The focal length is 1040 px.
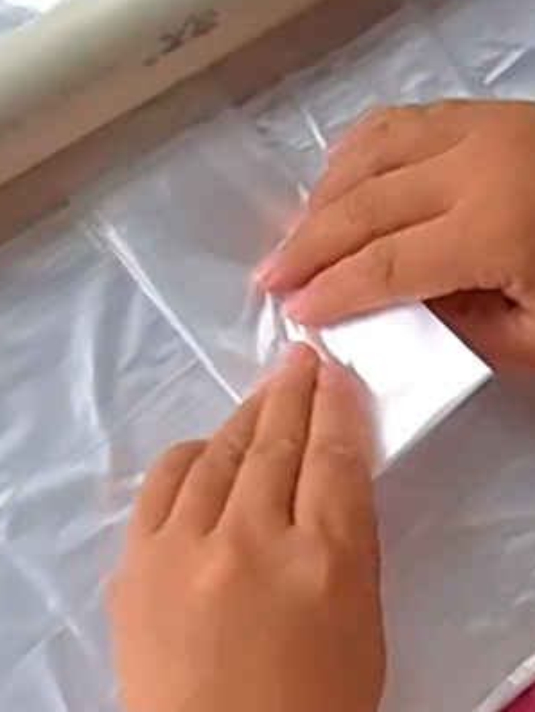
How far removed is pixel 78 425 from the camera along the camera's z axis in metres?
0.323

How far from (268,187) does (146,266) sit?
0.048 metres

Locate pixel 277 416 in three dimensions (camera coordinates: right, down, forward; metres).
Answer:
(0.003, 0.017, 0.292)

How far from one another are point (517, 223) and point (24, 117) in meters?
0.149

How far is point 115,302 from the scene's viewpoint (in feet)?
1.082

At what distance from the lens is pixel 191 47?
0.315 m

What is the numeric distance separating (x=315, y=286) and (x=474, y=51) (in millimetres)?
103

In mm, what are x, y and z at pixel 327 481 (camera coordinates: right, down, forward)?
(15, 32, 267)

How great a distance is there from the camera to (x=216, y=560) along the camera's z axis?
0.252 meters

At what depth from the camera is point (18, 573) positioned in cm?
31.7

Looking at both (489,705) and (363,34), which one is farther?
(363,34)

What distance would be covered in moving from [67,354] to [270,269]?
0.070m

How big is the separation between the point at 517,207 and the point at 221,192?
0.101 meters

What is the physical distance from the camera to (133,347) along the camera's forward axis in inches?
12.93

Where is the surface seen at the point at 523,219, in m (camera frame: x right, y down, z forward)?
(0.067, -0.036, 0.272)

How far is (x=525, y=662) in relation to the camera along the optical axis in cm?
31.0

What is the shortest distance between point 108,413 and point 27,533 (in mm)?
44

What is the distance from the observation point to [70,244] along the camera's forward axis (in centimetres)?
33.3

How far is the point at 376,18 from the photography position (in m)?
0.342
